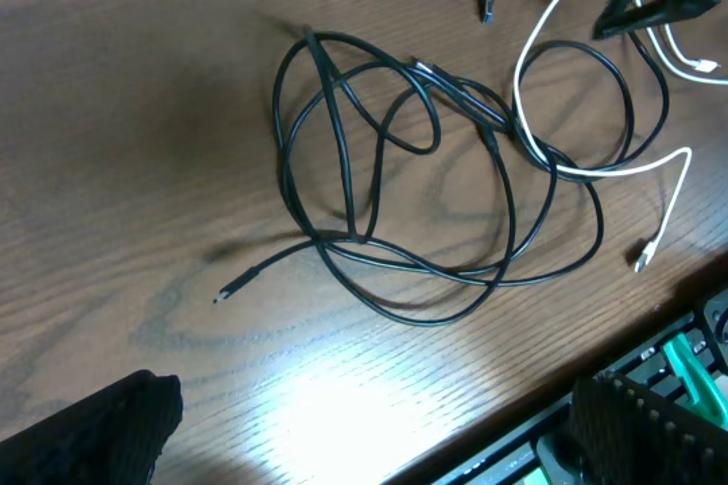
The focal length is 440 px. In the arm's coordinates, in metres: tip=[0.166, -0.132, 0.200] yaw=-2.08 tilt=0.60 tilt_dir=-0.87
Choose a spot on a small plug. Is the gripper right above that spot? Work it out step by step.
Small plug: at (643, 260)
Where the gripper would land: (303, 322)
Gap right in the image ≈ 0.278 m
Gap up in the image ≈ 0.050 m
Image right, in the arm's axes = (cos(yaw), sin(yaw)) = (cos(-2.08), sin(-2.08)) = (-0.487, -0.873)
Image up, in the arm's axes = (-sin(yaw), cos(yaw)) = (0.873, -0.487)
Move = gap right × image right + gap up × image up = 0.278 × (-0.487, -0.873) + 0.050 × (0.873, -0.487) = (-0.092, -0.267) m
Goal = tip + move = (0.166, -0.132) + (-0.092, -0.267) = (0.074, -0.399) m
Distance to move = √((-0.092)² + (-0.267)²) = 0.282 m
Lined up (within 0.02 m)? 0.282 ≥ 0.02, so no
